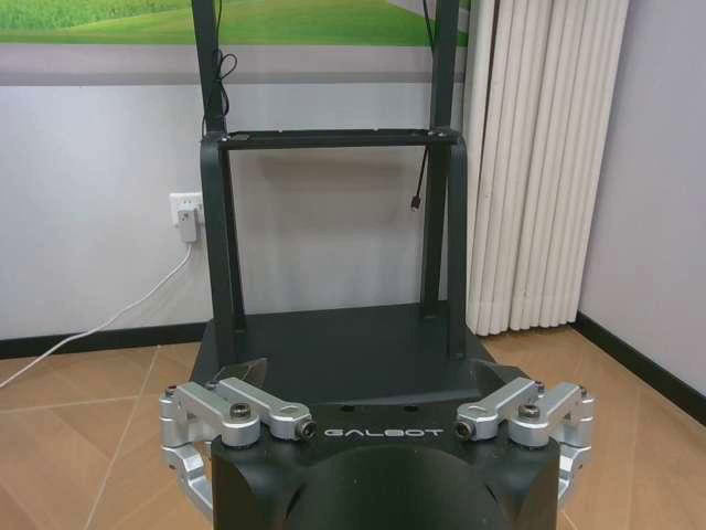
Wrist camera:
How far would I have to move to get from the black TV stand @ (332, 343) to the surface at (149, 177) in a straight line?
61.9 centimetres
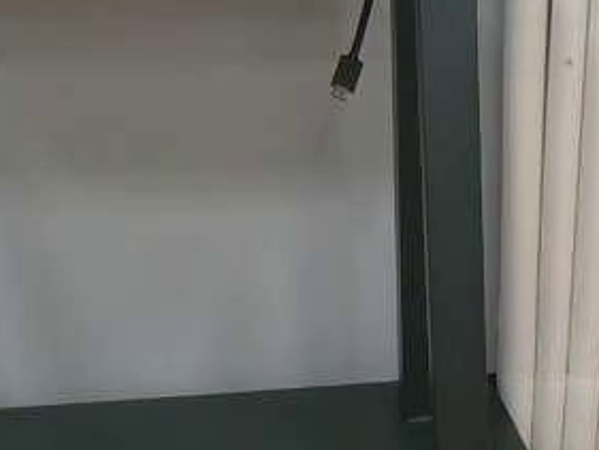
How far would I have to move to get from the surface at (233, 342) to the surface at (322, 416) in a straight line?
14.9 centimetres
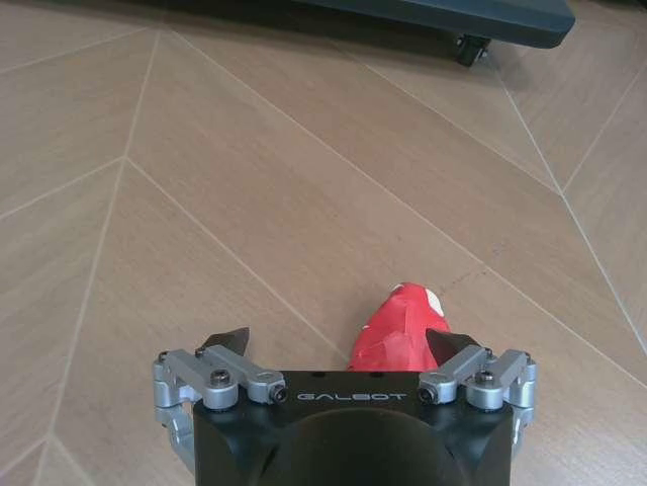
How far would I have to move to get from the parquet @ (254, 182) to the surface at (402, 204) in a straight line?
12.7 centimetres
